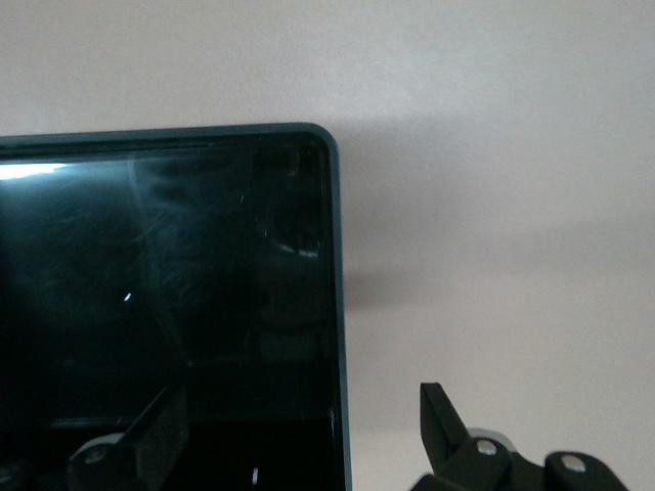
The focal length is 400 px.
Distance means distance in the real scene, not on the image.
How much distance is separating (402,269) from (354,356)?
0.08 meters

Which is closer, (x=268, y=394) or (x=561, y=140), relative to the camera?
(x=561, y=140)

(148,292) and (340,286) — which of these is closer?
(340,286)

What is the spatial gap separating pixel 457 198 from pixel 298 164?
0.11 metres

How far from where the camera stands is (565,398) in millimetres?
320

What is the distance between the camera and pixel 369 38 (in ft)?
0.80

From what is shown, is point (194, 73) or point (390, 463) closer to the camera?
point (194, 73)

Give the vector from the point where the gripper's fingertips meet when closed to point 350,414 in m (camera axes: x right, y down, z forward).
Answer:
(0.028, 0.080, 0.165)

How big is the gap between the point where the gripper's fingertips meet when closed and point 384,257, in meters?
0.14

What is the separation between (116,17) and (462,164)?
0.786ft

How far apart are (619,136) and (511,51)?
9.3 centimetres

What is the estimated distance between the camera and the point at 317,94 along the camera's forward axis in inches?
10.06

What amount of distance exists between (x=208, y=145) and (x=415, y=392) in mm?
244

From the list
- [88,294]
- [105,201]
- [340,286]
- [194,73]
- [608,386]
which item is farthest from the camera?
[608,386]

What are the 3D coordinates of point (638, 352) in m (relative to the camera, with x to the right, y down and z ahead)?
(0.241, 0.082, 0.307)

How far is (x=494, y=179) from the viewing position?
0.27m

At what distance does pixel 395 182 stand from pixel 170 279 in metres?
0.18

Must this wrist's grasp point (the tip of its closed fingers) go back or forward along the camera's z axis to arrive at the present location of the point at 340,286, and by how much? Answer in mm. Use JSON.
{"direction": "forward", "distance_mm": 56}

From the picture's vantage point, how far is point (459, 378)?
317 millimetres

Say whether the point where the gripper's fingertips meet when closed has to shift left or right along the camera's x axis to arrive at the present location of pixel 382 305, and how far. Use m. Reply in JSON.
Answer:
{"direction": "right", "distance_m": 0.050}

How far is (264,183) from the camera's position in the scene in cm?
26.6

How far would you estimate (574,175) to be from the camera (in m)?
0.27

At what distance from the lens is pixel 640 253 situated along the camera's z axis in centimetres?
28.3

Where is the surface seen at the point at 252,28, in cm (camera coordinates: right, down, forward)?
(-4.8, -13.6, 24.4)

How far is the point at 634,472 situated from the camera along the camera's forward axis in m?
0.34

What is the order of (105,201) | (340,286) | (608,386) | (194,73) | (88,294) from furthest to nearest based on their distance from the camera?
(608,386) > (88,294) > (105,201) > (194,73) > (340,286)

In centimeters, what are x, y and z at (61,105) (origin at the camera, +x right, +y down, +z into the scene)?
(-17.7, -9.3, 25.9)
